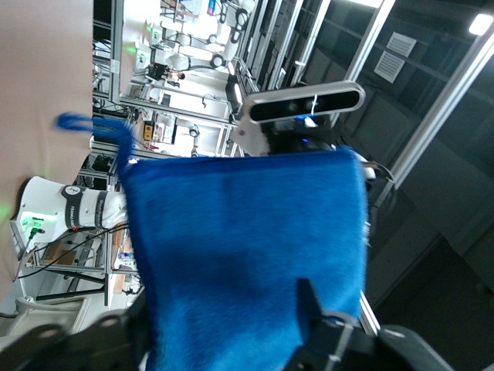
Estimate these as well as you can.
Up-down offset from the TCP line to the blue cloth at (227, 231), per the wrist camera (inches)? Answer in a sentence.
Nudge it 1.8 in up.
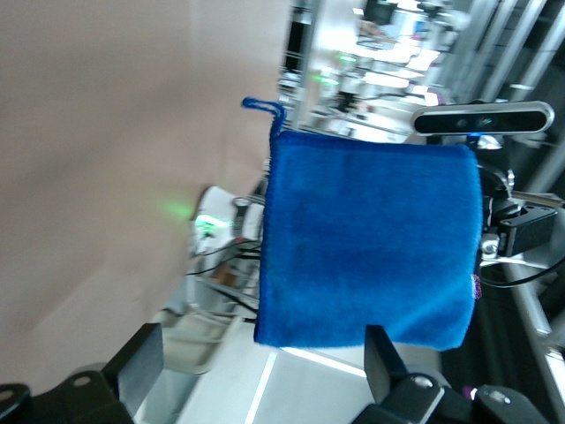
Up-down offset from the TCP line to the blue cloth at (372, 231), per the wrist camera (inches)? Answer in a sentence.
Nudge it 1.9 in up.
